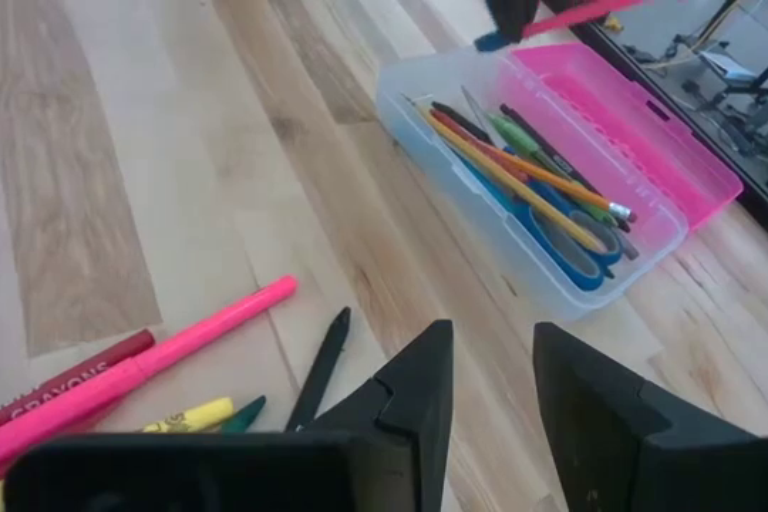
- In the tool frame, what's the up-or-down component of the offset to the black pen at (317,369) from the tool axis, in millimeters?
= down: 64
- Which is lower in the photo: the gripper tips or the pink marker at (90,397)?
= the pink marker at (90,397)
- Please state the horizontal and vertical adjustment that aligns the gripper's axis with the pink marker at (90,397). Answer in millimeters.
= left: 146 and down: 53
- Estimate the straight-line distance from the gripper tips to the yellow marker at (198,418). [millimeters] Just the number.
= 138
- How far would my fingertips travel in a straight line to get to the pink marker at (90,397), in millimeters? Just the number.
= 162
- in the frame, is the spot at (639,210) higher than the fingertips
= yes
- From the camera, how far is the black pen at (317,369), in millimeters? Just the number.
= 208
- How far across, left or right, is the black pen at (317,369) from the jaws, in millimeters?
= left: 71
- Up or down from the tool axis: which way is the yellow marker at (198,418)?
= down
